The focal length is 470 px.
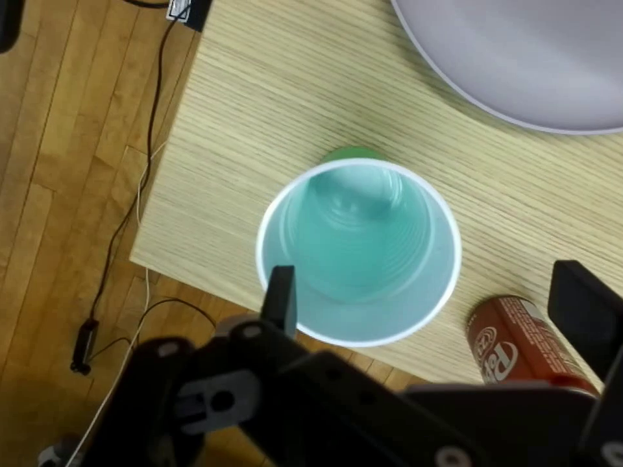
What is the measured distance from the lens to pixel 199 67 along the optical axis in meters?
0.301

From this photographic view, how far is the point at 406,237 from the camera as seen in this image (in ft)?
0.906

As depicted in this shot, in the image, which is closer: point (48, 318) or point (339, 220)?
point (339, 220)

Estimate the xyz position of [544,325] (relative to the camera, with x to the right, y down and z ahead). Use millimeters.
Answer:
(154, 61, 306)

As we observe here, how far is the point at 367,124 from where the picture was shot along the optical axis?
30.6cm

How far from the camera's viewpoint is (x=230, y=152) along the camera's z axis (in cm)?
32.0

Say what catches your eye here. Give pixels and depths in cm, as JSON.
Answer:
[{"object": "red-brown soda can", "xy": [518, 344], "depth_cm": 28.8}, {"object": "green cup", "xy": [363, 239], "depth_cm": 30.9}]

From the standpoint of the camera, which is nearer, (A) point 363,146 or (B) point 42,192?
(A) point 363,146

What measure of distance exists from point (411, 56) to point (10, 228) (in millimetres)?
1187

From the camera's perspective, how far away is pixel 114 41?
3.250ft

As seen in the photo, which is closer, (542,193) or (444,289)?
(444,289)

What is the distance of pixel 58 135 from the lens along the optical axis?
42.45 inches

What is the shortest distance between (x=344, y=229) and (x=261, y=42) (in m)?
0.130

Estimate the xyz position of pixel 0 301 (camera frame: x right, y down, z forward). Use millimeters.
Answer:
(-793, 174, 1254)

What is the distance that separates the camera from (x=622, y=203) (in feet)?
1.026

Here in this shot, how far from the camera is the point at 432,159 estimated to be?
0.312 meters

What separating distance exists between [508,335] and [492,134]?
130 millimetres

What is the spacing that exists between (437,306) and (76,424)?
146.1 centimetres
